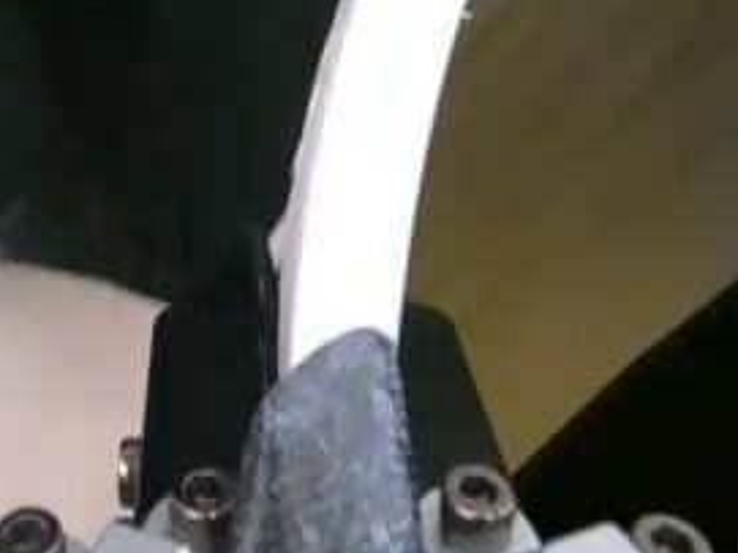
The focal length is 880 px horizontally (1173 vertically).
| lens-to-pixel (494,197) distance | 20cm |
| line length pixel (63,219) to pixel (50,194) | 1cm |
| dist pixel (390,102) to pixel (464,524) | 4cm |
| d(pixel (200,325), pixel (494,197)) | 11cm |
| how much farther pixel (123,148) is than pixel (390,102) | 24cm |
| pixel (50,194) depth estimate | 34cm |
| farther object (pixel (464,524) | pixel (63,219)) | Pixel (63,219) |
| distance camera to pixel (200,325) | 11cm |
